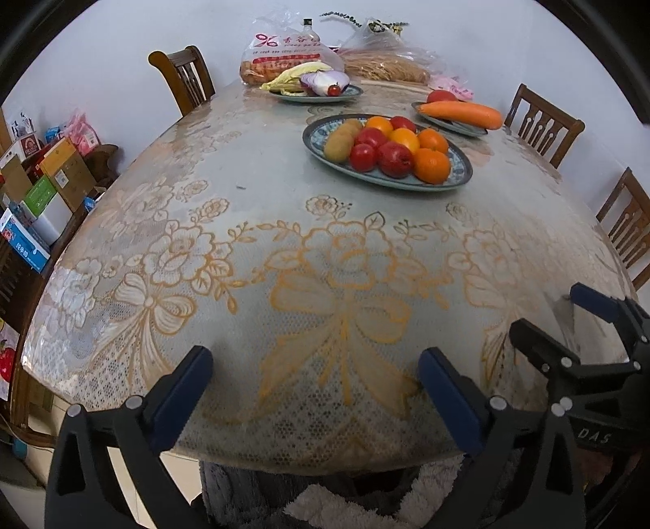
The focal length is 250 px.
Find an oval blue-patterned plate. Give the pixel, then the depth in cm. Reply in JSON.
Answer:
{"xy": [314, 138], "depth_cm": 22.5}

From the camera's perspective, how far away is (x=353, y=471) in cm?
8.7

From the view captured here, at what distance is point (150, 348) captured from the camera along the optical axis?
0.374 feet

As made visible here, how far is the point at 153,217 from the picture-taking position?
179 millimetres

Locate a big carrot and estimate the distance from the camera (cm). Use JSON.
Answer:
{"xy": [461, 114], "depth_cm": 28.1}

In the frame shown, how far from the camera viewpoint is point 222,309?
0.425 feet

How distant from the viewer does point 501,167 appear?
25.4cm

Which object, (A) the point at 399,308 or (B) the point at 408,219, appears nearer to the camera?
(A) the point at 399,308

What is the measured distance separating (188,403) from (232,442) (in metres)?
0.03

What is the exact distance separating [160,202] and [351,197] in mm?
172

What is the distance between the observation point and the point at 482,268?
0.480 ft

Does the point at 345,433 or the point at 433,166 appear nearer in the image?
the point at 345,433

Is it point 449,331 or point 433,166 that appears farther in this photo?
point 433,166

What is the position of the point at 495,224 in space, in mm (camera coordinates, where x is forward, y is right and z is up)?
(175, 162, 48)

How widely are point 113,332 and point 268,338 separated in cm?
10.5

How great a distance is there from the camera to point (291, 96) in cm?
32.3

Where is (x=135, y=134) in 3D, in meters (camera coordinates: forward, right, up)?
(1.020, -1.072, 0.866)

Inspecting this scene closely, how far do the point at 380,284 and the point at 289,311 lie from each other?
54 mm

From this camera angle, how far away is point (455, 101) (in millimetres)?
299
